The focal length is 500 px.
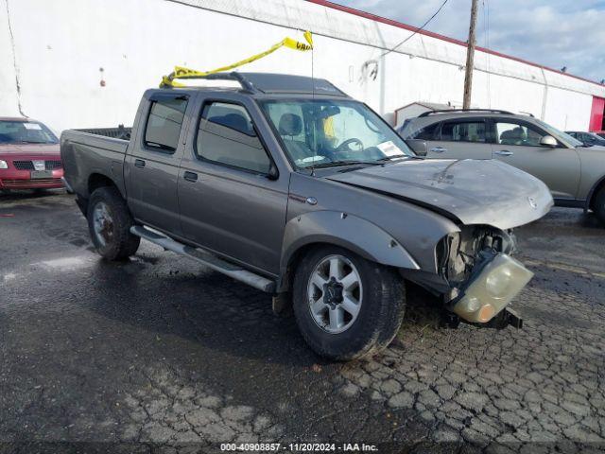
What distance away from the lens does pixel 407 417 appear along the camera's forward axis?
111 inches

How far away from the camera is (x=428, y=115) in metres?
9.41

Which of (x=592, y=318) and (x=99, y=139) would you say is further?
(x=99, y=139)

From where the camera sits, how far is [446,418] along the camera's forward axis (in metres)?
2.80

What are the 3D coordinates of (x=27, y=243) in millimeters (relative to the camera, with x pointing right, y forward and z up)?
(-3629, 6547, -219)

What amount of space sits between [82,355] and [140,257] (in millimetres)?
2476

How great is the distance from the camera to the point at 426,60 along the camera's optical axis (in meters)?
28.5

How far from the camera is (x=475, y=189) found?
3289mm

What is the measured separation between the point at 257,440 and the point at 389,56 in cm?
2580

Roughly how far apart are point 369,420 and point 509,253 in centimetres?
153

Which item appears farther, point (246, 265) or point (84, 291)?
point (84, 291)

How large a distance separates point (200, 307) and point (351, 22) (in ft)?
73.3

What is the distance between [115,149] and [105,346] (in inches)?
92.3

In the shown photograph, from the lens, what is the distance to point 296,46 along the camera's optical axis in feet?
15.7

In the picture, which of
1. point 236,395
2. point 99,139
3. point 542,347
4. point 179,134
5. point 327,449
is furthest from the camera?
point 99,139

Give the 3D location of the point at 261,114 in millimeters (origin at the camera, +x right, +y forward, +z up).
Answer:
(-312, 3764, 851)

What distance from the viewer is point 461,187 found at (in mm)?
3295

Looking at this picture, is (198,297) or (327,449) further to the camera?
(198,297)

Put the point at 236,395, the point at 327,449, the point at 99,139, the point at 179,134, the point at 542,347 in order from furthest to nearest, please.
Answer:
the point at 99,139, the point at 179,134, the point at 542,347, the point at 236,395, the point at 327,449

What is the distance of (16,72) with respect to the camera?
547 inches

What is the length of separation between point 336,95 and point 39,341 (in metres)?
3.19

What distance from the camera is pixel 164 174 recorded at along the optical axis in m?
4.54

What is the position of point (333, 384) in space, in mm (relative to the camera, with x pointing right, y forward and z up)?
(195, 3152, -1001)
